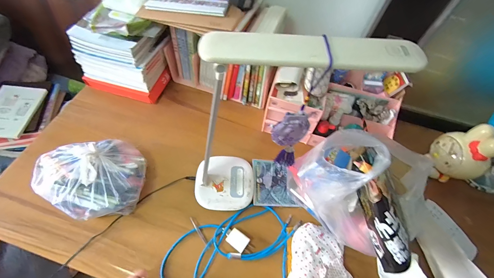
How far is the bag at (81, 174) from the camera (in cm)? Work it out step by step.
Edges: (30, 186), (146, 173)
Real span ≈ 27.7 cm
Span in pixels = √((146 - 30)² + (186 - 173)²) = 117 px
Focal length ≈ 240 px
Depth = focal length · real span / span in pixels = 240 · 27.7 / 117 = 56.8 cm
